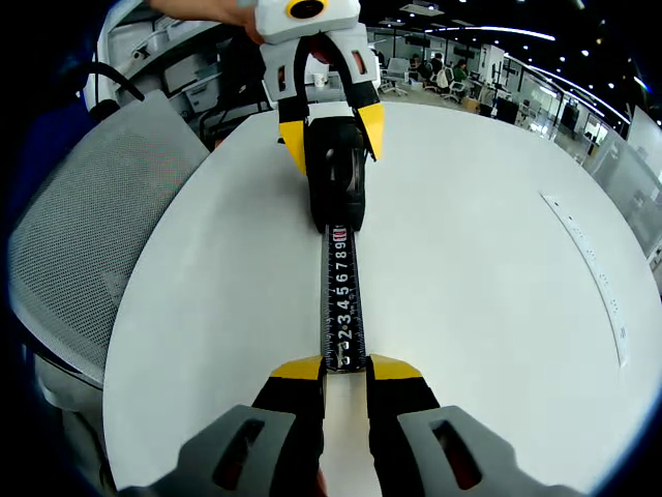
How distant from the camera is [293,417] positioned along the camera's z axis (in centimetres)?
5.5

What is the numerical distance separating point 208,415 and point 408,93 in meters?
5.146

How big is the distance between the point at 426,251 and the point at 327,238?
3.27 inches

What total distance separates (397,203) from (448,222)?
5.4 cm

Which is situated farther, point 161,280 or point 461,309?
point 161,280

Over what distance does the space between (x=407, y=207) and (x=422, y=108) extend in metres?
0.454

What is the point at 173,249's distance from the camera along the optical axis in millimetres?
194

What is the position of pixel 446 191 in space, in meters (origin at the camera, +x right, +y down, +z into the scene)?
(0.124, -0.073, 0.226)

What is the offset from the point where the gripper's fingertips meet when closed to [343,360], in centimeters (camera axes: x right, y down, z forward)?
(-0.1, -0.4, -1.7)

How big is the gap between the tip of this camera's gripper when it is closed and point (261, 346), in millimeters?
57

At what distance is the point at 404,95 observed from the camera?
11.207ft

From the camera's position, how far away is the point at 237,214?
218 mm

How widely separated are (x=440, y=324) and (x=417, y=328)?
17 mm

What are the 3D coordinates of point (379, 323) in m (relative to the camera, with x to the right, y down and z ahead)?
(0.026, 0.046, 0.140)

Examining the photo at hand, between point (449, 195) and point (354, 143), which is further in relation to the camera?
point (449, 195)

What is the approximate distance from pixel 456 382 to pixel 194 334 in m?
0.190

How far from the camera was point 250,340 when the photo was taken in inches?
5.31

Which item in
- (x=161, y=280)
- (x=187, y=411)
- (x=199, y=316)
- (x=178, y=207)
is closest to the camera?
(x=187, y=411)

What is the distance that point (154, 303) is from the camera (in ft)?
0.498

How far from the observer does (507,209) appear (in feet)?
0.675

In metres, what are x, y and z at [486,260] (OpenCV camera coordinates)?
(0.131, 0.005, 0.165)

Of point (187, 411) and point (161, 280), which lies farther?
point (161, 280)

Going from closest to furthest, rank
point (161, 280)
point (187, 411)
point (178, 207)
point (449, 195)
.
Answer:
point (187, 411) → point (161, 280) → point (449, 195) → point (178, 207)

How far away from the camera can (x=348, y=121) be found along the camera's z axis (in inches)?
5.85

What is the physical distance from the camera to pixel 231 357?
127 mm

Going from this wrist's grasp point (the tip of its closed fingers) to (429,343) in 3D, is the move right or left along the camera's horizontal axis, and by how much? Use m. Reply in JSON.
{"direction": "right", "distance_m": 0.056}

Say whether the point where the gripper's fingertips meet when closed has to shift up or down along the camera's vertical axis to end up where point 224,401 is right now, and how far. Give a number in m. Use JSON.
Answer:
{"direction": "down", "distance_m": 0.035}
